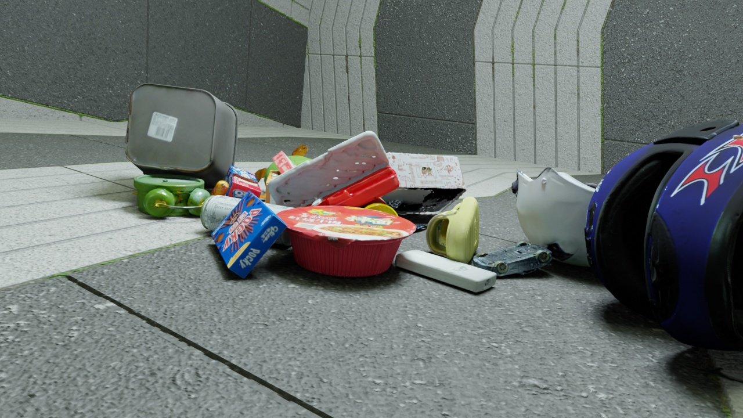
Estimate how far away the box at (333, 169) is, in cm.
85.9
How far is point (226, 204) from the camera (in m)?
0.785
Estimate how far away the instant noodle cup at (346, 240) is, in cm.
73.2
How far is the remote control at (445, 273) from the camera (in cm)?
72.9
